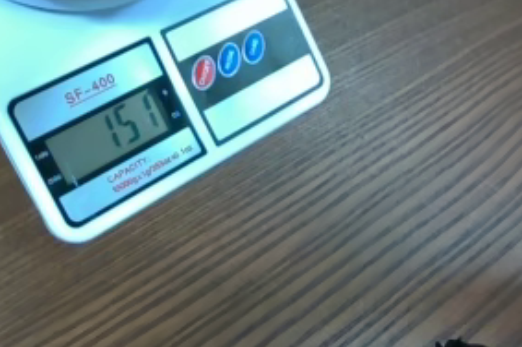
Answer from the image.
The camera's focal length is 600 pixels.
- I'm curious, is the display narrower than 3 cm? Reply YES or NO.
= YES
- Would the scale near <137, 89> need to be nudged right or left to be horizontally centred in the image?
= right
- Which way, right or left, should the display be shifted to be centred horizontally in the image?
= right
